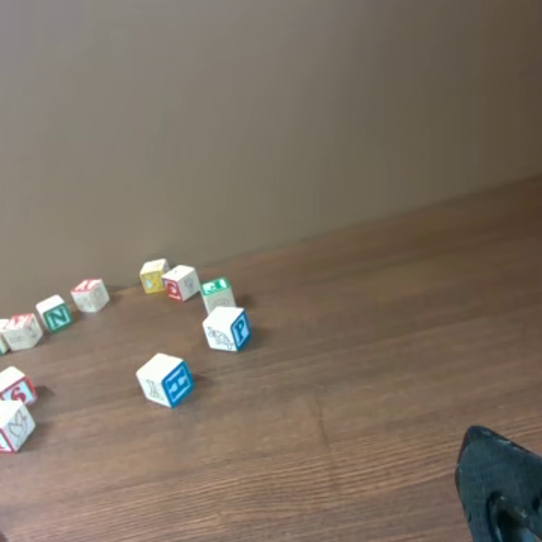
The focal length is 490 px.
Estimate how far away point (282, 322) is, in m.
0.471
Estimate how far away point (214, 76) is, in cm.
55.0
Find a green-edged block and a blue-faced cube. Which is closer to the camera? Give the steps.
Green-edged block: pixel (57, 315), depth ≈ 58.0 cm
Blue-faced cube: pixel (164, 378), depth ≈ 39.1 cm
Comparison: 39.1 < 58.0
Answer: blue-faced cube
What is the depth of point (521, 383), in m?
0.328
